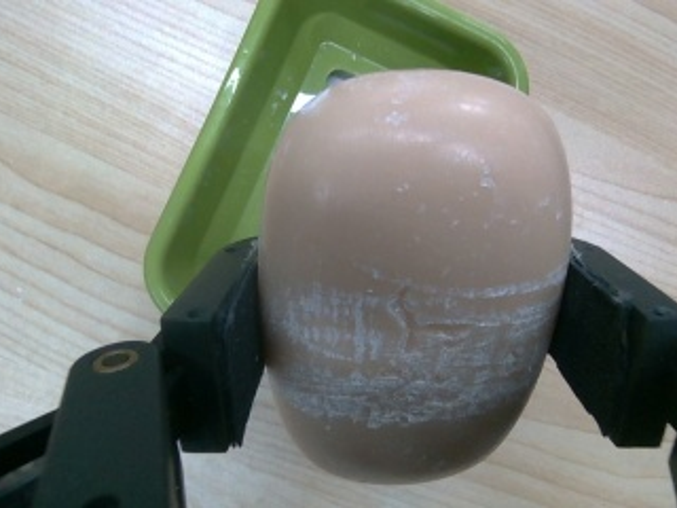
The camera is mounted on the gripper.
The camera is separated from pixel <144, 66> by 18.4 cm.
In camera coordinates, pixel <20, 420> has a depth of 18.9 cm.
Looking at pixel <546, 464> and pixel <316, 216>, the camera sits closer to pixel <316, 216>.
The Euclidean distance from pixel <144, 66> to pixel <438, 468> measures 17.7 cm.
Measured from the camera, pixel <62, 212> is 18.7 cm away.
